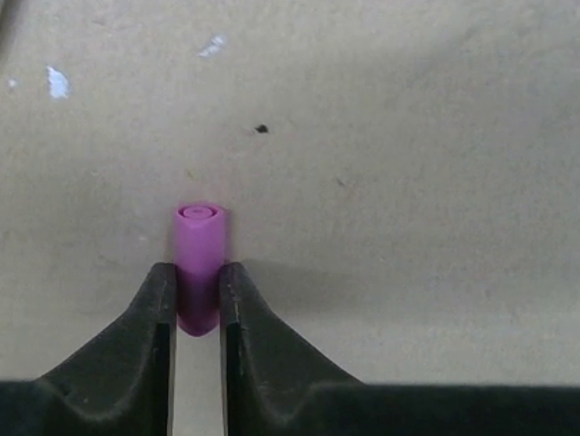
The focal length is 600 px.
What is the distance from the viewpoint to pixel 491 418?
35 mm

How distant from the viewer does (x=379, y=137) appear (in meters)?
0.139

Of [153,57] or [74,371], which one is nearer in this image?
[74,371]

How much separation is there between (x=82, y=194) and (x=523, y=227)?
0.105 metres

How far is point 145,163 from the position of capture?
14.0 centimetres

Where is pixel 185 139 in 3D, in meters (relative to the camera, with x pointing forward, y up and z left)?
(0.138, 0.018, 0.024)

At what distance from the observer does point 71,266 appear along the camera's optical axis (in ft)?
0.494

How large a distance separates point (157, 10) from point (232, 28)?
17 millimetres

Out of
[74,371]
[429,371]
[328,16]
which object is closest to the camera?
[74,371]

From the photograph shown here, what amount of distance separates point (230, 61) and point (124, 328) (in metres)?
0.064

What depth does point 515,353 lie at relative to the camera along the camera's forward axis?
161 millimetres

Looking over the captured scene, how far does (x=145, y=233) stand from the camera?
0.483 ft

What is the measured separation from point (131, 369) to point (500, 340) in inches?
4.28

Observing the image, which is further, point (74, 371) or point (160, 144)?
point (160, 144)

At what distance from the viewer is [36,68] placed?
0.131m

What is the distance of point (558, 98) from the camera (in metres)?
0.136

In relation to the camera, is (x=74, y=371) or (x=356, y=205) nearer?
(x=74, y=371)

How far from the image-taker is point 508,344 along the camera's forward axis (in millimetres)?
160

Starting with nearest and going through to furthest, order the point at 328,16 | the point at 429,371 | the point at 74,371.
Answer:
the point at 74,371 < the point at 328,16 < the point at 429,371

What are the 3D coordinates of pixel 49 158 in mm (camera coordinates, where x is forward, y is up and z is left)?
(139, 14, 58)

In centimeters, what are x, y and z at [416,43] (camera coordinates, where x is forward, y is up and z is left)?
(13.1, 3.7, -2.6)

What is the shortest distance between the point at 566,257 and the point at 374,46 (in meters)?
0.068

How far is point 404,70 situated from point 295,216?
4.1cm
